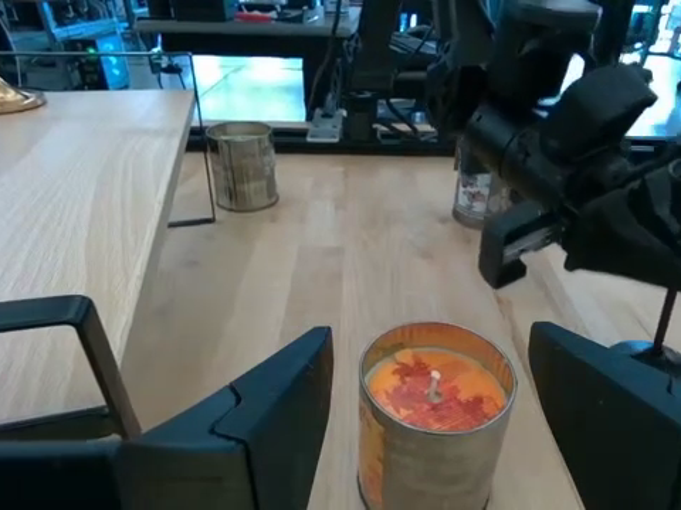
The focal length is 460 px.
the surface at (x=112, y=378) vs the surface at (x=34, y=208), which is further away
Answer: the surface at (x=34, y=208)
When you look at this photo, can you tell me which of the two, the tin at pixel (x=437, y=412) or the surface at (x=588, y=386), is positioned farther away from the camera that took it?
Answer: the tin at pixel (x=437, y=412)
Between the surface at (x=224, y=241) and the surface at (x=192, y=173), which is further from where the shot was taken?
Answer: the surface at (x=192, y=173)
Depth check: is the surface at (x=27, y=325) in front of the surface at (x=237, y=337) from the camera's point of view?
Answer: yes
What is the direct line distance between the surface at (x=192, y=173) and the surface at (x=224, y=241)? Measure in m.
Answer: 0.206 m
